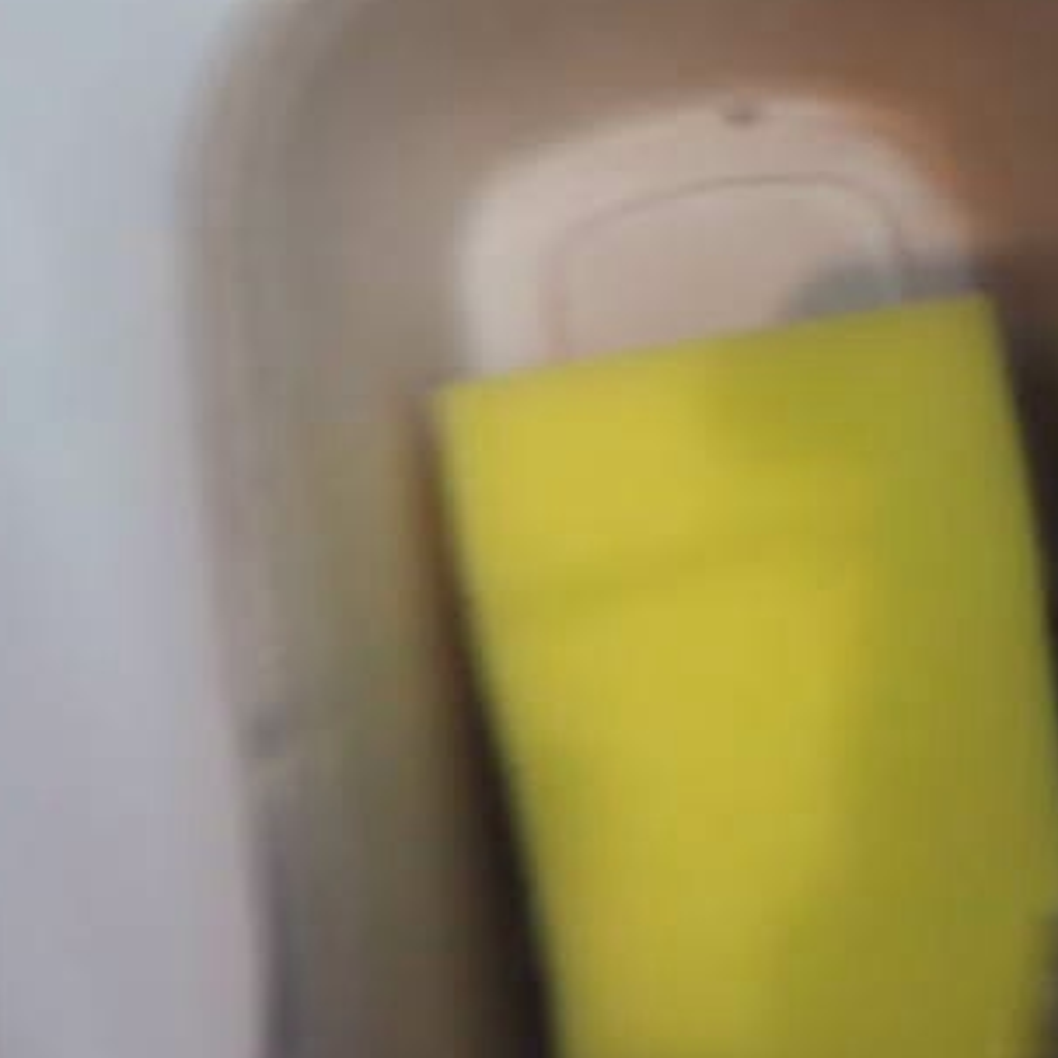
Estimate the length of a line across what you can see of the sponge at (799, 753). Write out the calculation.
Physical span ≈ 6.2 cm
Edges: (514, 803), (1057, 709)
Span in pixels = sqrt((1057 - 514)^2 + (803 - 709)^2) = 551 px
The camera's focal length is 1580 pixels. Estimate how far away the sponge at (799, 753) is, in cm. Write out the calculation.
Depth = focal length * physical span / span in pixels = 1580 * 6.2 / 551 = 17.8 cm
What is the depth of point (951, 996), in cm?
17.0
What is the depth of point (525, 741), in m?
0.181
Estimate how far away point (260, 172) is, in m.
0.189
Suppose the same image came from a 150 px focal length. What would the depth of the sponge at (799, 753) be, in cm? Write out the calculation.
Depth = focal length * physical span / span in pixels = 150 * 6.2 / 551 = 1.7 cm
